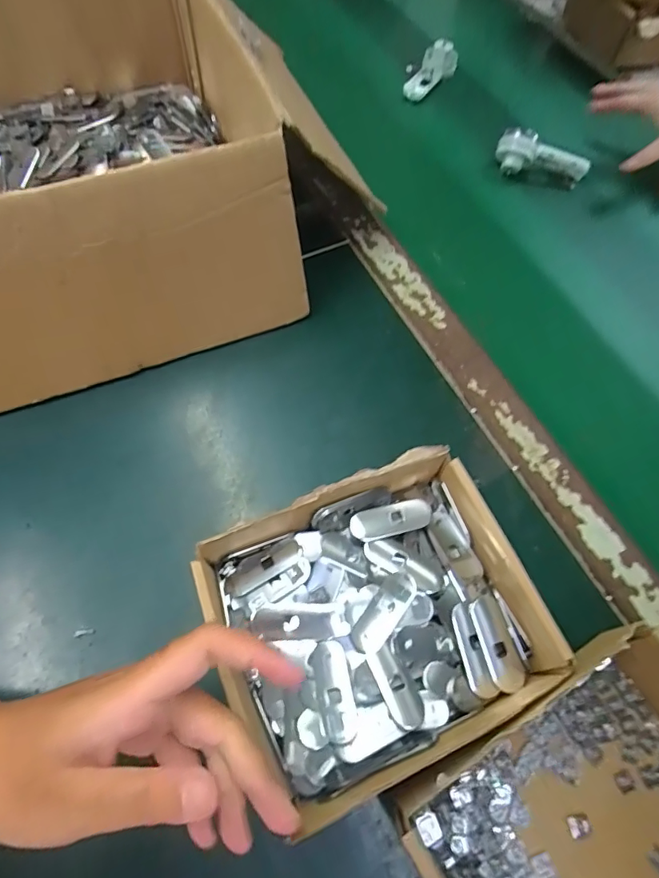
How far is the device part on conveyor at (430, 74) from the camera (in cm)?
58.4
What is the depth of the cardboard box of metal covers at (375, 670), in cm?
28.5
